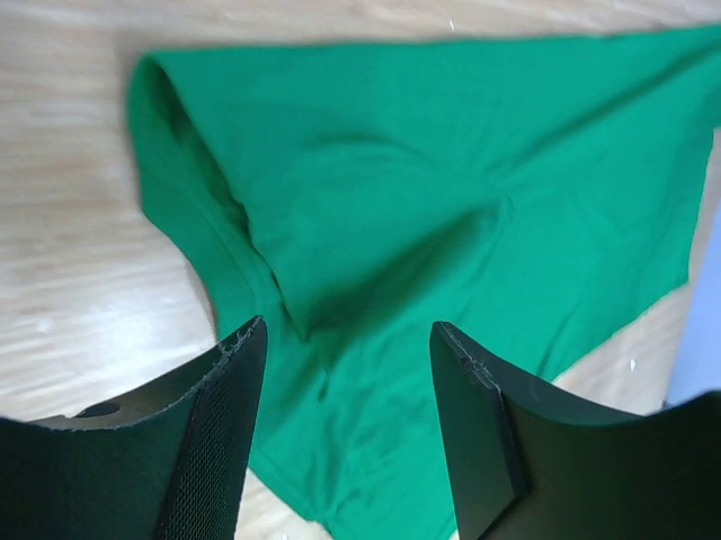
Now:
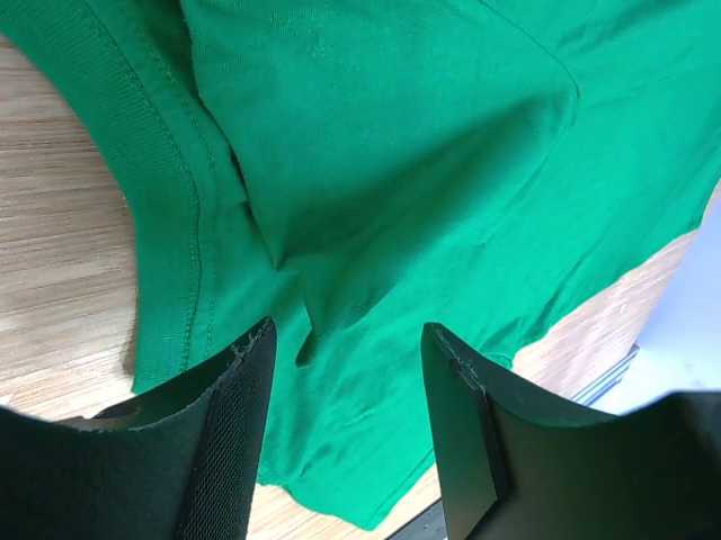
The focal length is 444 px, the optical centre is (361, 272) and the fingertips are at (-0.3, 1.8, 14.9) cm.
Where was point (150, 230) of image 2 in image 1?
[226, 323]
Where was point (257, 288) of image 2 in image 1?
[292, 359]
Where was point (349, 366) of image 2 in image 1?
[365, 416]
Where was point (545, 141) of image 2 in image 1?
[486, 237]
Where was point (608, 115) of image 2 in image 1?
[548, 208]
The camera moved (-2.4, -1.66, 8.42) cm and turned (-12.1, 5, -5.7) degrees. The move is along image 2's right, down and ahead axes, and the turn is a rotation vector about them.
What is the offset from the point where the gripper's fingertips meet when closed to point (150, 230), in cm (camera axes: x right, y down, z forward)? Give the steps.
Same point in image 1: (226, 323)
Lens distortion: small
Corrected for the turn = (226, 323) rotated by (12.1, -5, 5.7) degrees = (182, 213)
Parallax in x = 182 − 150 = 32 px
Pixels from centre = 182 − 361 = -179 px
Depth = (focal length × move right − pixels from centre × move ahead) ÷ parallax = (444 × (-2.4) − (-179) × 8.42) ÷ 32 = (-1065.6 − (-1507.18)) ÷ 32 = 441.58 ÷ 32 = 13.8 cm
Right of the camera = (x − centre x) × depth ÷ focal length = (150 − 361) × 13.8 ÷ 444 = -6.6 cm
Down from the camera = (y − centre y) × depth ÷ focal length = (230 − 272) × 13.8 ÷ 444 = -1.3 cm
Offset = (right, down, depth) − fingertips = (-6.6, -1.3, 13.8) − (-0.3, 1.8, 14.9) = (-6.3, -3.1, -1.1) cm
Between the fingers? no
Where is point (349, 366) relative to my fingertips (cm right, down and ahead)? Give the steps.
Same point in image 1: (365, 416)
Lens distortion: small
Corrected for the turn = (365, 416) rotated by (12.1, -5, 5.7) degrees = (318, 316)
Parallax in y = 316 − 366 = -50 px
Pixels from centre = 316 − 272 = 44 px
Depth = (focal length × move down − pixels from centre × move ahead) ÷ parallax = (444 × (-1.66) − 44 × 8.42) ÷ (-50) = (-737.04 − 370.48) ÷ (-50) = -1107.52 ÷ (-50) = 22.2 cm
Right of the camera = (x − centre x) × depth ÷ focal length = (349 − 361) × 22.2 ÷ 444 = -0.6 cm
Down from the camera = (y − centre y) × depth ÷ focal length = (366 − 272) × 22.2 ÷ 444 = 4.7 cm
Offset = (right, down, depth) − fingertips = (-0.6, 4.7, 22.2) − (-0.3, 1.8, 14.9) = (-0.3, 2.9, 7.3) cm
Between the fingers? no
